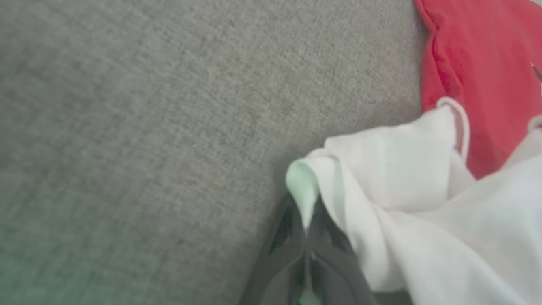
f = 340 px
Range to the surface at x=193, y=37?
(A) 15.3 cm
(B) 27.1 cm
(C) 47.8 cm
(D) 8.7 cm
D
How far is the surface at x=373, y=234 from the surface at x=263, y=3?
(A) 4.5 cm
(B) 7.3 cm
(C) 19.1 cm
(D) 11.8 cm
B
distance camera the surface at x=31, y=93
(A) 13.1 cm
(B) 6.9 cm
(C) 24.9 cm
B
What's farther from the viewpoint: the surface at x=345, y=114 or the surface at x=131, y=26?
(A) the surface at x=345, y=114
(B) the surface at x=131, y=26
A
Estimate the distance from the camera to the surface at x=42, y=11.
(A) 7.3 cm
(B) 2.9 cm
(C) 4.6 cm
A
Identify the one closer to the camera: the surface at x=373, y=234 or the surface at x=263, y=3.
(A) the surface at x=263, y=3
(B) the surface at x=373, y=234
B
